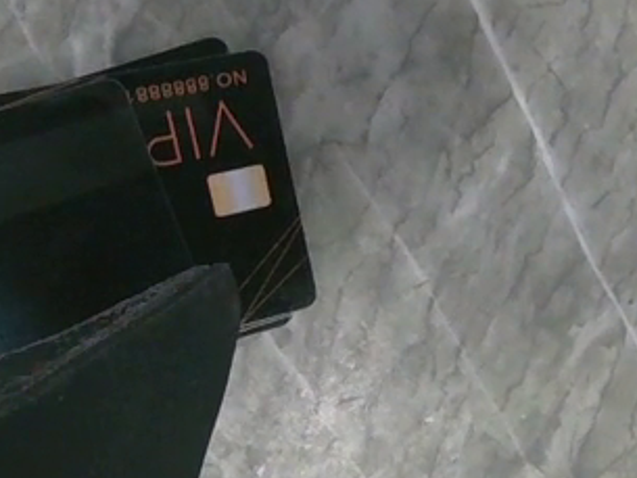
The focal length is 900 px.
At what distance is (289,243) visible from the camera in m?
0.190

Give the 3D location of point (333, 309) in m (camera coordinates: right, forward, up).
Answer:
(0.004, 0.205, -0.015)

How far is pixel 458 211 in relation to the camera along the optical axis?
206 mm

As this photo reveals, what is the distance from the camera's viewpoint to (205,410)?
0.147m

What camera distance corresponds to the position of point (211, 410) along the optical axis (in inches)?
5.91

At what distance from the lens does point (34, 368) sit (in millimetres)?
107

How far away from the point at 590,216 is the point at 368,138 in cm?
5.9

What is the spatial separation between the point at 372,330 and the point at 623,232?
0.067 m

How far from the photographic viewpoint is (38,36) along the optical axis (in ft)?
0.598

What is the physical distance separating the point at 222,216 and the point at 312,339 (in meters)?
0.037

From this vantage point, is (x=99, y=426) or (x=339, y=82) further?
(x=339, y=82)

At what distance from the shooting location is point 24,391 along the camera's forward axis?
0.330ft

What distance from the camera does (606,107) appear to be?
8.18 inches

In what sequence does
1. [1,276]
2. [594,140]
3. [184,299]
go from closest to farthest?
[184,299], [1,276], [594,140]

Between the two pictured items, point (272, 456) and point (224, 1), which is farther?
point (272, 456)

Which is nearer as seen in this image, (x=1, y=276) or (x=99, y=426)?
(x=99, y=426)

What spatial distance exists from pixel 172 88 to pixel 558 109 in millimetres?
87

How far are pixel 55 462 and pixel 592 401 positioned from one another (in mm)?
155

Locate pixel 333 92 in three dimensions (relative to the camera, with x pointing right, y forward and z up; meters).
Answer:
(0.004, 0.195, 0.031)

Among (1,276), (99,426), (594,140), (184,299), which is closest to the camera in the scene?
(99,426)

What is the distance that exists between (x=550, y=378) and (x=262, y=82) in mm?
102

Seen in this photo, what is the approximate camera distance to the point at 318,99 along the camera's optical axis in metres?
0.194

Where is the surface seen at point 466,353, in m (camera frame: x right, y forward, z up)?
(0.035, 0.214, -0.027)
